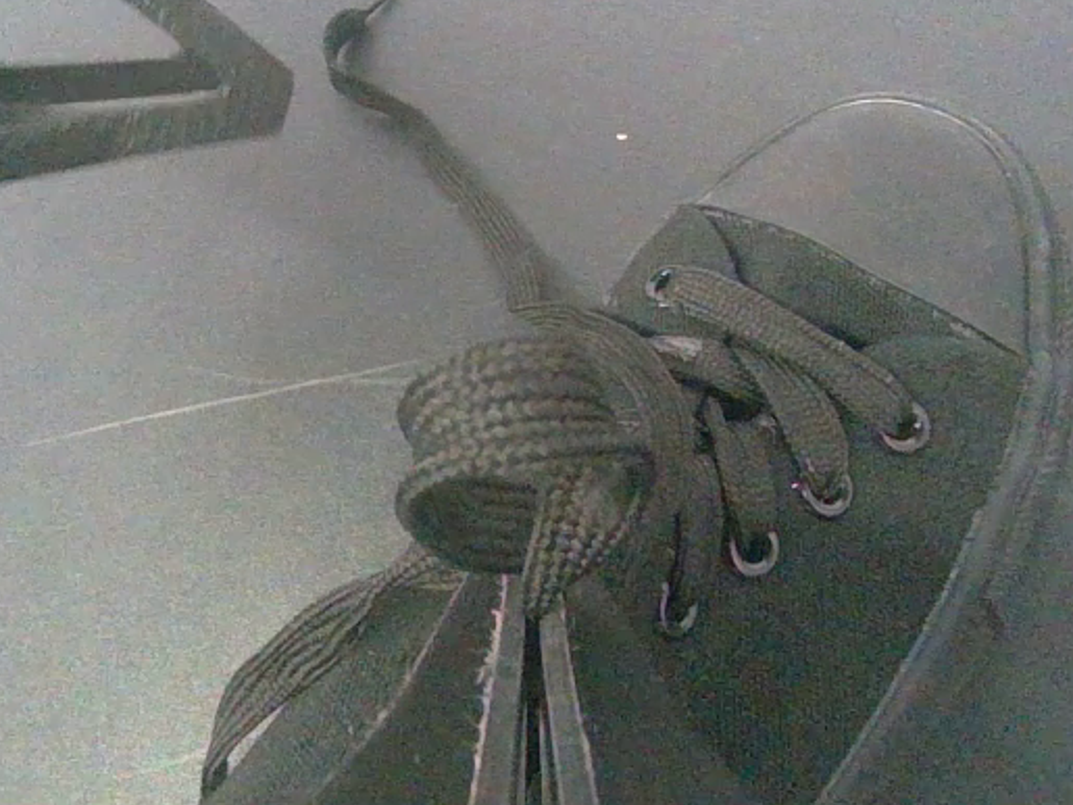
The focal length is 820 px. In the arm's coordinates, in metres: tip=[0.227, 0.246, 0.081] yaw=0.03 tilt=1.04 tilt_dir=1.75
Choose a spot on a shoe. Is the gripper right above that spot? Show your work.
Shoe: pixel (717, 518)
Spot straight below the gripper: (532, 601)
Gap right in the picture: about 0.021 m
Gap up in the picture: about 0.015 m
Picture right, in the arm's axes = (cos(yaw), sin(yaw)) = (cos(0.03), sin(0.03)) = (1.000, 0.030)
Picture up, in the arm's axes = (-sin(yaw), cos(yaw)) = (-0.030, 1.000)
Move = gap right * picture right + gap up * picture up = 0.021 * (1.000, 0.030) + 0.015 * (-0.030, 1.000) = (0.021, 0.016) m
Goal = tip + move = (0.227, 0.246) + (0.021, 0.016) = (0.248, 0.262) m
Length of the move = sqrt(0.021^2 + 0.016^2) = 0.026 m
Lined up (within 0.02 m)? 0.026 >= 0.02, so no
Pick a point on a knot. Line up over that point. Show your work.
Knot: pixel (528, 480)
Spot straight below the gripper: (532, 601)
Gap right in the picture: about 0.003 m
Gap up in the picture: about 0.008 m
Picture right, in the arm's axes = (cos(yaw), sin(yaw)) = (cos(0.03), sin(0.03)) = (1.000, 0.030)
Picture up, in the arm's axes = (-sin(yaw), cos(yaw)) = (-0.030, 1.000)
Move = gap right * picture right + gap up * picture up = 0.003 * (1.000, 0.030) + 0.008 * (-0.030, 1.000) = (0.003, 0.008) m
Goal = tip + move = (0.227, 0.246) + (0.003, 0.008) = (0.230, 0.254) m
Length of the move = sqrt(0.003^2 + 0.008^2) = 0.009 m
Already lined up (within 0.02 m)? 0.009 < 0.02, so yes
